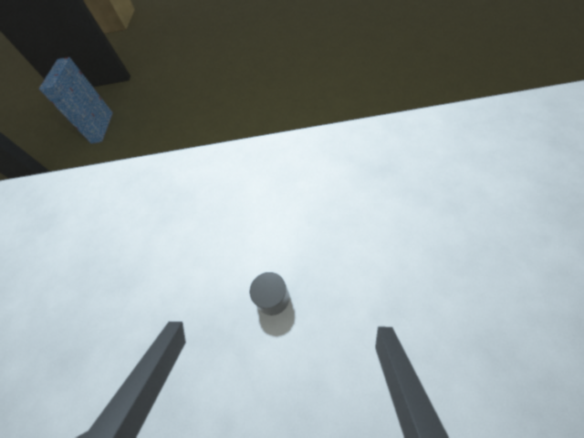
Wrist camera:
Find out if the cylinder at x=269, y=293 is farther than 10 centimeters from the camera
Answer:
yes
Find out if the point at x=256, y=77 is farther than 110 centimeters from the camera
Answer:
yes
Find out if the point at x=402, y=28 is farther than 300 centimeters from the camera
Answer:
no
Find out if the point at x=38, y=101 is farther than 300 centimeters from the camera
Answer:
no
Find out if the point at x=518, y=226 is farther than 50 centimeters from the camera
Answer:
no
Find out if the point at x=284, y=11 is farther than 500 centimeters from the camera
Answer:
no
